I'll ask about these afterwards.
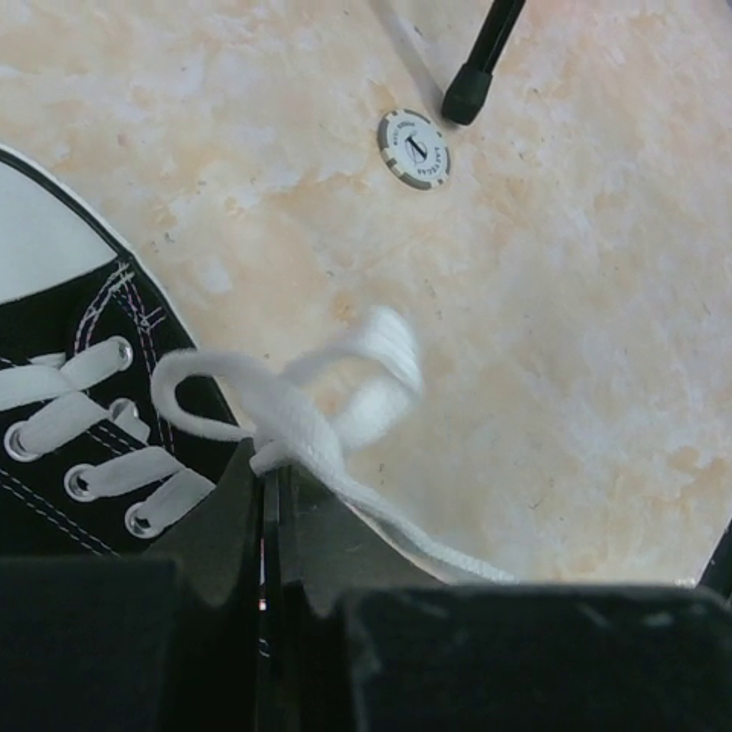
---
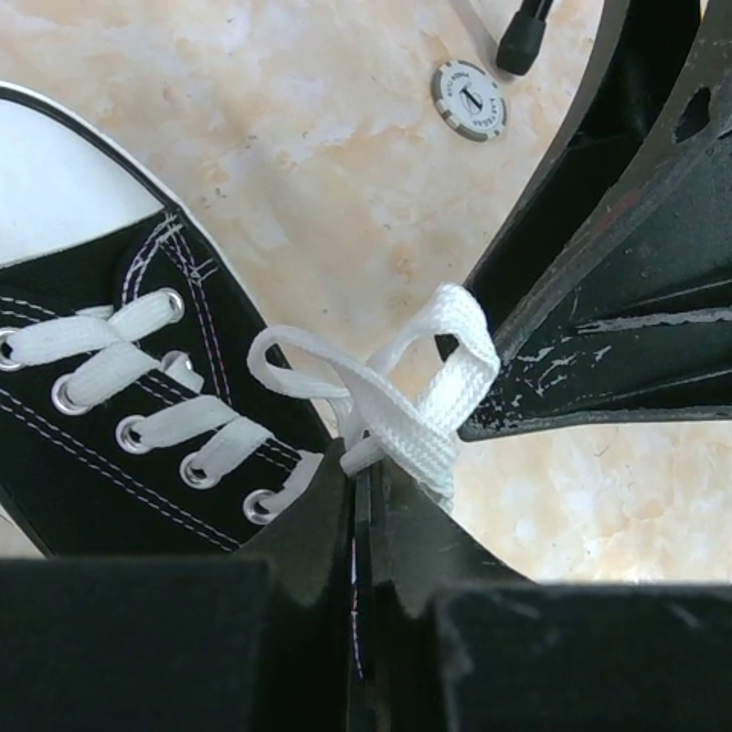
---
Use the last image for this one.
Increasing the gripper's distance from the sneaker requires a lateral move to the right.
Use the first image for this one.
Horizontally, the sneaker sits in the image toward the left.
